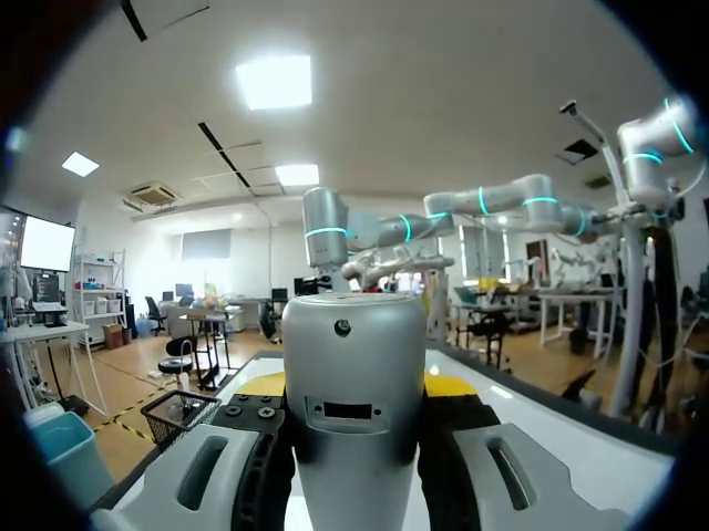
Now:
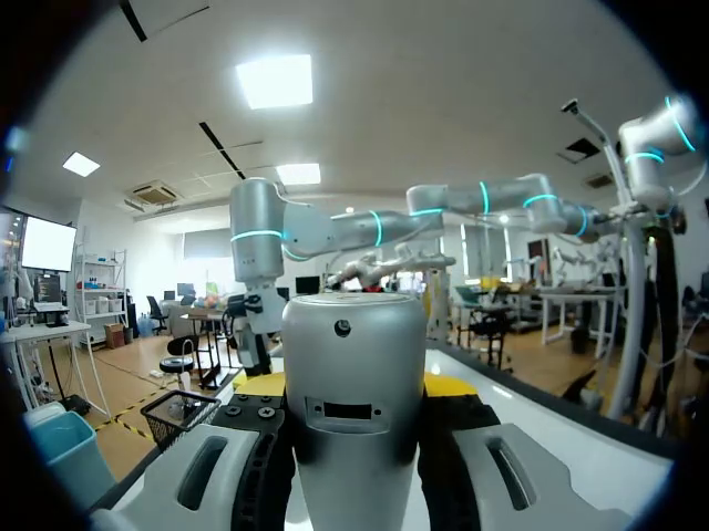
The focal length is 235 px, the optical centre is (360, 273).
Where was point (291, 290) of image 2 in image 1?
[290, 291]
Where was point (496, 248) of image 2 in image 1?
[495, 249]
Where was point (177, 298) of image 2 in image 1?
[176, 298]
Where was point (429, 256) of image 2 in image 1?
[427, 257]
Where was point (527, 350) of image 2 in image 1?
[526, 350]
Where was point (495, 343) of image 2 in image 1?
[494, 344]
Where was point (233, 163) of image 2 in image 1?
[231, 163]
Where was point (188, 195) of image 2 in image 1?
[187, 195]
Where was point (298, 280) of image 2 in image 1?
[297, 281]
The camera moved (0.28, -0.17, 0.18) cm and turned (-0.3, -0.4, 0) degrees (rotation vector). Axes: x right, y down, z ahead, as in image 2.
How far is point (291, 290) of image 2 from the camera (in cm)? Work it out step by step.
In image 1: (290, 291)
Lens distortion: small
With the camera's turn undone = (290, 291) rotated by (0.3, 0.4, 0) degrees = (292, 290)
Disparity in x = 292 − 291 = 1 px, too small to triangulate
Depth ≈ 475.5 cm
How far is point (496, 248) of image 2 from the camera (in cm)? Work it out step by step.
In image 1: (495, 249)
Lens distortion: too large to triangulate
Depth ≈ 446.1 cm
